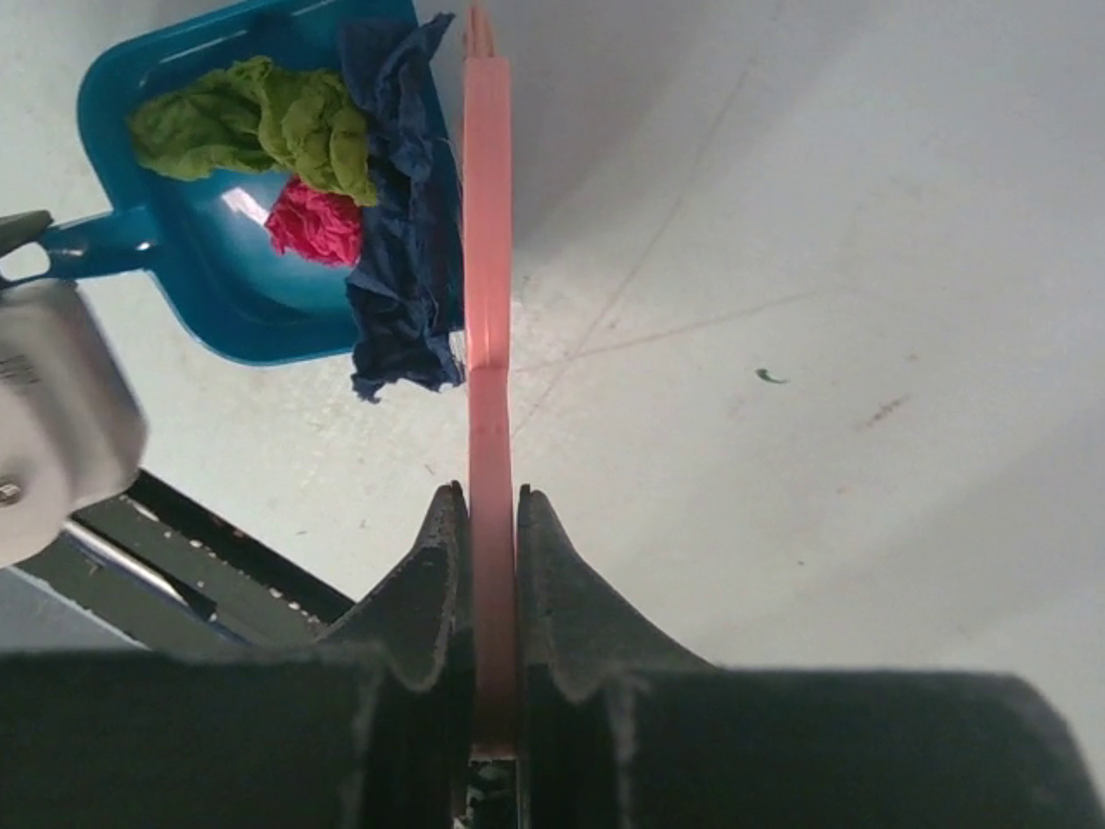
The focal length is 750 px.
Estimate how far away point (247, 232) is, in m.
0.277
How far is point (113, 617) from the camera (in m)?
0.482
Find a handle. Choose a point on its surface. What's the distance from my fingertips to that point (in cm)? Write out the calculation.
Where the fingertips would meet: at (499, 499), depth ≈ 14.9 cm
Handle: at (101, 246), depth ≈ 25.4 cm
Ahead = object depth - fingertip depth = 25.4 - 14.9 = 10.5 cm
Right of the fingertips ≈ -13.8 cm
Down from the fingertips ≈ -7.5 cm
Distance = √(ahead² + right² + down²) = √(10.5² + (-13.8)² + (-7.5)²) = 18.9 cm
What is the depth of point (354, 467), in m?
0.371
